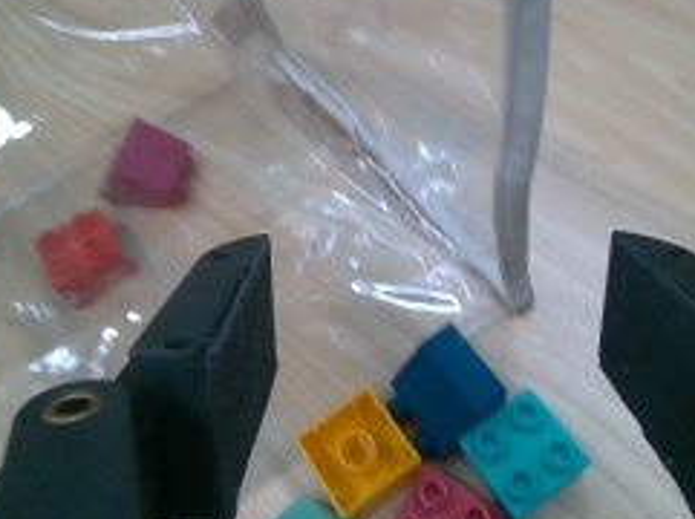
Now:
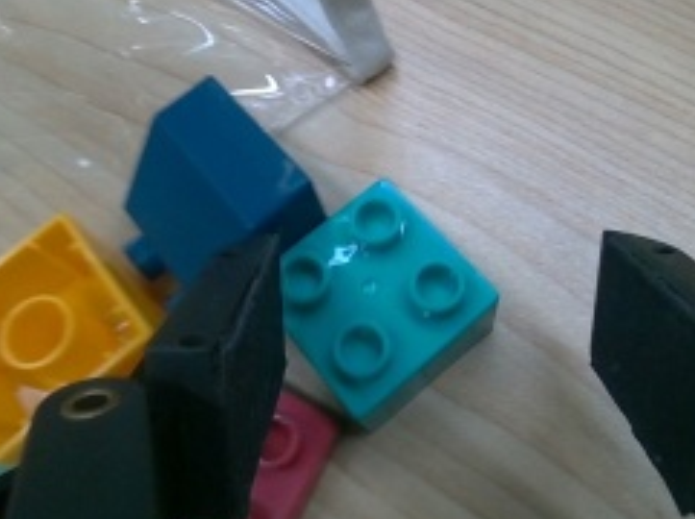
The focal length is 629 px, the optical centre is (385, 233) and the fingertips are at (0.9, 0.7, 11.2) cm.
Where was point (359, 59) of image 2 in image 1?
[514, 297]
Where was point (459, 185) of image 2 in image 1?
[570, 382]
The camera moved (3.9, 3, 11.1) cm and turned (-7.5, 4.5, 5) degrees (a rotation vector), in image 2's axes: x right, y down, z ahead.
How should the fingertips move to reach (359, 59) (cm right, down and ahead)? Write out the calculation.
Same point in image 1: (514, 297)
Lens distortion: small
With the camera's turn undone = (514, 297) rotated by (7.5, -4.5, -5) degrees = (464, 205)
Shift in y = 205 - 59 = 146 px
Pixels from centre = 205 - 233 = -28 px
Depth = (focal length * move down - pixels from centre * move ahead) / shift = (629 * 3 - (-28) * 11.1) / 146 = (1887 - (-310.8)) / 146 = 2197.8 / 146 = 15.1 cm
Right of the camera = (x - centre x) * depth / focal length = (359 - 385) * 15.1 / 629 = -0.6 cm
Down from the camera = (y - centre y) * depth / focal length = (59 - 233) * 15.1 / 629 = -4.2 cm
From the fingertips = (right, down, depth) - fingertips = (-0.6, -4.2, 15.1) - (0.9, 0.7, 11.2) = (-1.5, -4.9, 3.9) cm
Would closing now pinch that exact spot? no
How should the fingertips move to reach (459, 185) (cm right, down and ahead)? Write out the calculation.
Same point in image 1: (570, 382)
Lens distortion: small
With the camera's turn undone = (570, 382) rotated by (7.5, -4.5, -5) degrees = (522, 281)
Shift in y = 281 - 185 = 96 px
Pixels from centre = 281 - 233 = 48 px
Depth = (focal length * move down - pixels from centre * move ahead) / shift = (629 * 3 - 48 * 11.1) / 96 = (1887 - 532.8) / 96 = 1354.2 / 96 = 14.1 cm
Right of the camera = (x - centre x) * depth / focal length = (459 - 385) * 14.1 / 629 = 1.7 cm
Down from the camera = (y - centre y) * depth / focal length = (185 - 233) * 14.1 / 629 = -1.1 cm
From the fingertips = (right, down, depth) - fingertips = (1.7, -1.1, 14.1) - (0.9, 0.7, 11.2) = (0.8, -1.8, 2.9) cm
Would closing now pinch that exact spot? no
